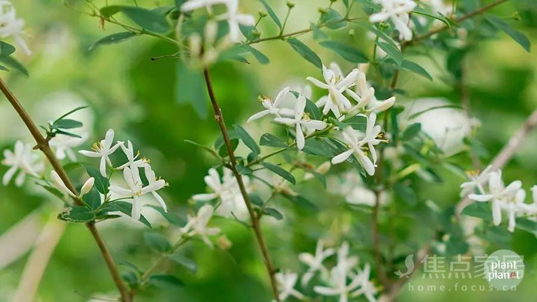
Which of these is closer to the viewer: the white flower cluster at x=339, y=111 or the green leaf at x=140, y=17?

green leaf

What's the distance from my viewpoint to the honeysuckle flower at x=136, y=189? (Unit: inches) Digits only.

16.1

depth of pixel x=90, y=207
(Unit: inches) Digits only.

16.3

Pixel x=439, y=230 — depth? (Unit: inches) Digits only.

21.0

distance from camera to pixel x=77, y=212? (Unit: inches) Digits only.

16.0

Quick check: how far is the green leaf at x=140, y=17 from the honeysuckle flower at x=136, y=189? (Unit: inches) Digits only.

3.6

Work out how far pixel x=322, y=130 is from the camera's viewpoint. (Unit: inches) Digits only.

15.8

